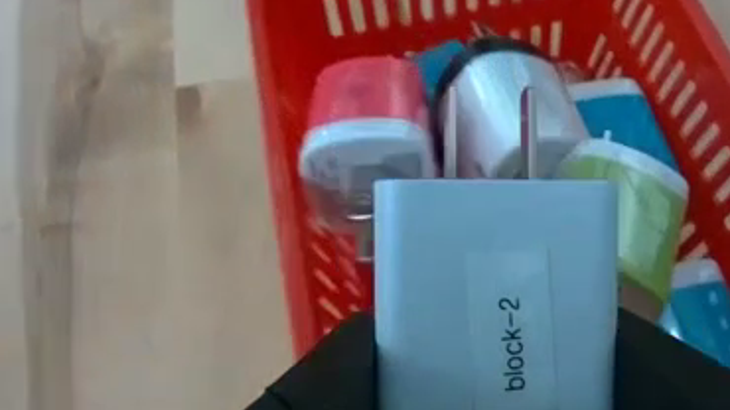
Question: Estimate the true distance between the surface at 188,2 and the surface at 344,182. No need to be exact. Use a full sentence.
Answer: Between the surface at 188,2 and the surface at 344,182, the distance is 15 centimeters.

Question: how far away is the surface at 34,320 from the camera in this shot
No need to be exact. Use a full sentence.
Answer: The depth of the surface at 34,320 is 20 centimeters.

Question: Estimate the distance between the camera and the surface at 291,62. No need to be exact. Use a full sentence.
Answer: The distance between the lens and the surface at 291,62 is 18 centimeters.

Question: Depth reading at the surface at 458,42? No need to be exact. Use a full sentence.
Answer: The camera depth at the surface at 458,42 is 18 centimeters.

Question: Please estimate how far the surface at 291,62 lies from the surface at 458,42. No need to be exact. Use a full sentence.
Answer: The surface at 291,62 and the surface at 458,42 sit about 5 centimeters from each other.

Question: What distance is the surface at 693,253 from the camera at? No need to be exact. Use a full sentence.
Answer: The surface at 693,253 has a depth from the camera of 15 centimeters.

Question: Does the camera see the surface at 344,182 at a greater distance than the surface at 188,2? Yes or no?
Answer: no

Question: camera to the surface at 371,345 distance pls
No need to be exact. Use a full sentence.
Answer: The z-distance from the camera to the surface at 371,345 is 9 centimeters.

